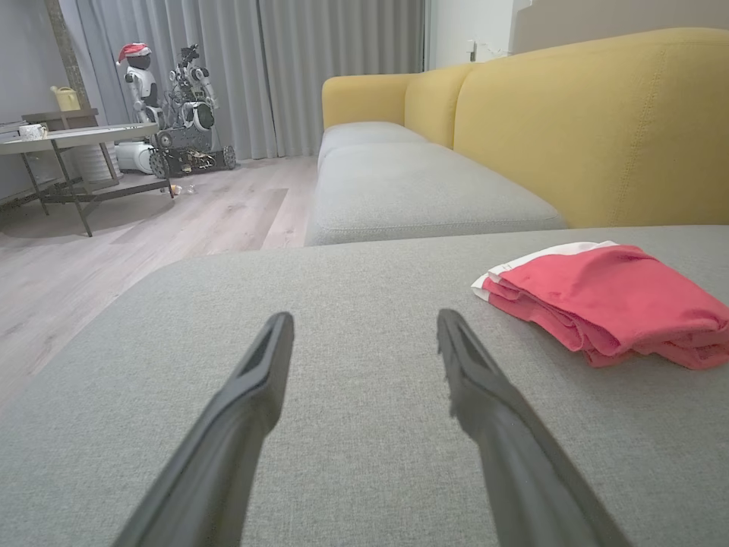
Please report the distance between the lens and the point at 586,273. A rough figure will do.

about 31 cm

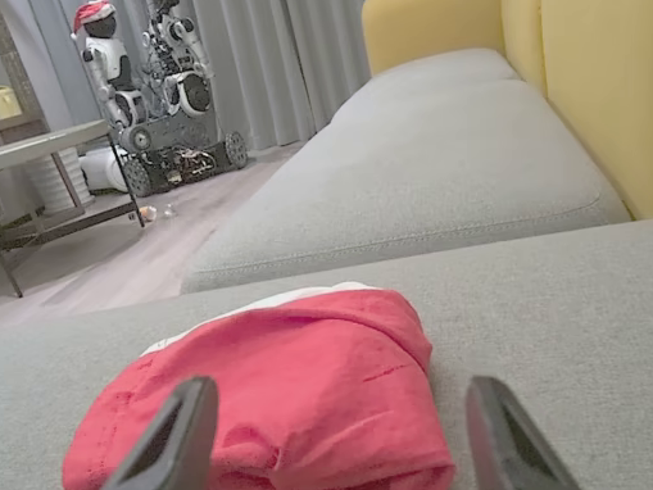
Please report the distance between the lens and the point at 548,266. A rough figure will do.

about 44 cm

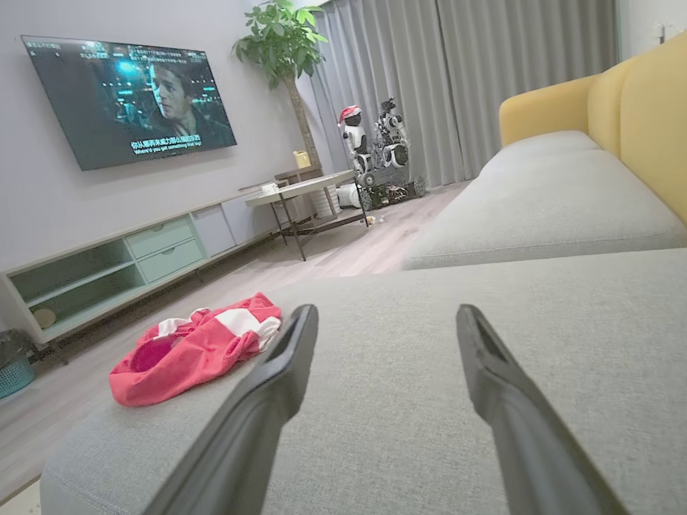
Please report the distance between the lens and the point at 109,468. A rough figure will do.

about 37 cm

